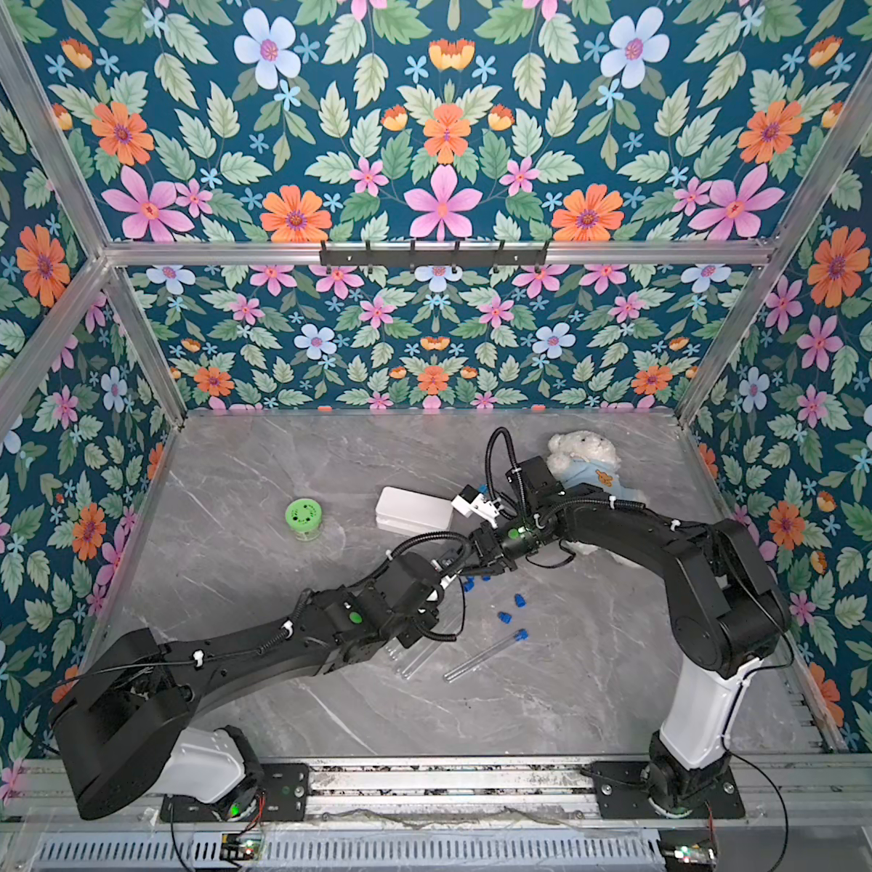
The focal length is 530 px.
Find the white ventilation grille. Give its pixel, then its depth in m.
(468, 849), 0.714 m
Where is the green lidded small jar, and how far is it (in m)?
(303, 516), 0.993 m
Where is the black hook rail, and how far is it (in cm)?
(412, 255), 93.8 cm
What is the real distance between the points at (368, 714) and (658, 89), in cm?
102.0
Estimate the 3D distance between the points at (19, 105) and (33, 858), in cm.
104.0
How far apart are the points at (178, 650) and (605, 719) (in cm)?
66.3
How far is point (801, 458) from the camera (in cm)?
92.3
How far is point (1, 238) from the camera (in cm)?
74.2
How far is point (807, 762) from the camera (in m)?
0.788
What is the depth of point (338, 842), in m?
0.718
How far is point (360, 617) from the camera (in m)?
0.613
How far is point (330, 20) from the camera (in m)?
0.698
